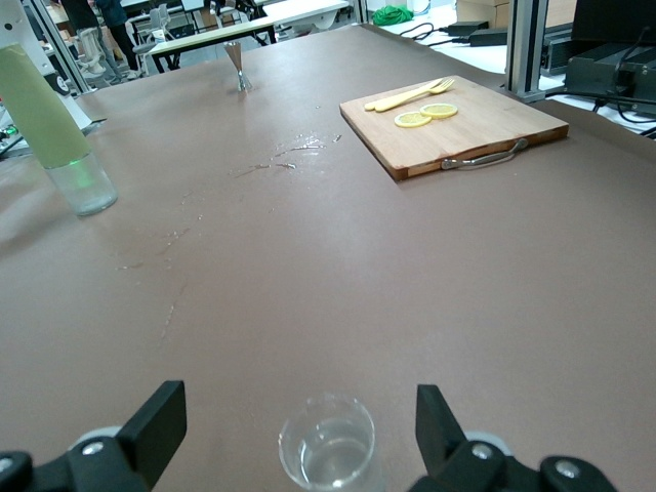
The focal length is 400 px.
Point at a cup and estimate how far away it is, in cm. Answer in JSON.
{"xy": [326, 443], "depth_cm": 25.2}
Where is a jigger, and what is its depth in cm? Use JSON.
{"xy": [233, 48], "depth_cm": 103.6}
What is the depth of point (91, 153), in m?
0.61
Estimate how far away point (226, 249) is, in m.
0.46
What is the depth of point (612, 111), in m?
0.55
